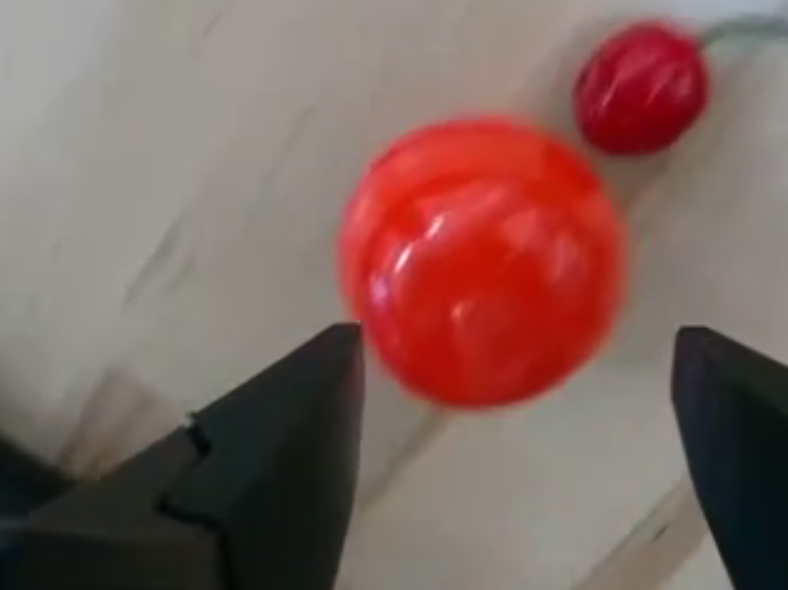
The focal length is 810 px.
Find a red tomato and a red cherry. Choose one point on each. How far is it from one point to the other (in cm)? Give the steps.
Red tomato: pixel (481, 236), depth: about 14.0 cm
Red cherry: pixel (644, 86), depth: about 15.2 cm
Gap across the image: about 4.2 cm
Depth gap = 15.2 - 14.0 = 1.2 cm
Distance = sqrt(gap across the image^2 + depth gap^2) = sqrt(4.2^2 + 1.2^2) = 4.4 cm
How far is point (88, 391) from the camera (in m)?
0.189
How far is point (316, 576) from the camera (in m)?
0.082
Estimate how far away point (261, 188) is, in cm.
17.6
